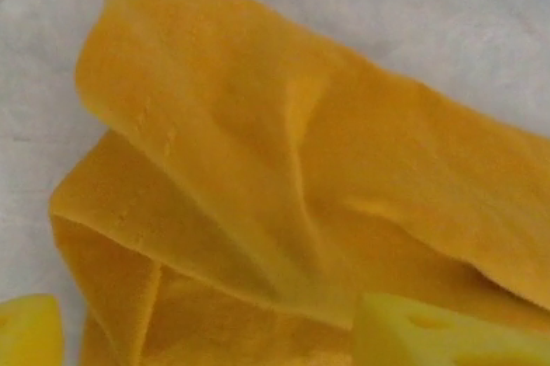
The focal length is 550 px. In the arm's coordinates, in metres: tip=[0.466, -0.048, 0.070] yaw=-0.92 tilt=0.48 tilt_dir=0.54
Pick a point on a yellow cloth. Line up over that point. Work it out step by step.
Yellow cloth: at (274, 177)
Spot straight below the gripper: (197, 272)
Gap right in the picture ~ 0.017 m
Gap up in the picture ~ 0.022 m
Picture right, in the arm's axes = (cos(yaw), sin(yaw)) = (cos(-0.92), sin(-0.92)) = (0.606, -0.796)
Picture up, in the arm's axes = (-sin(yaw), cos(yaw)) = (0.796, 0.606)
Move = gap right * picture right + gap up * picture up = 0.017 * (0.606, -0.796) + 0.022 * (0.796, 0.606) = (0.028, 0.000) m
Target = tip + move = (0.466, -0.048) + (0.028, 0.000) = (0.494, -0.048) m
Distance to move = sqrt(0.028**2 + 0.000**2) = 0.028 m
Already lined up (within 0.02 m)? 0.028 >= 0.02, so no
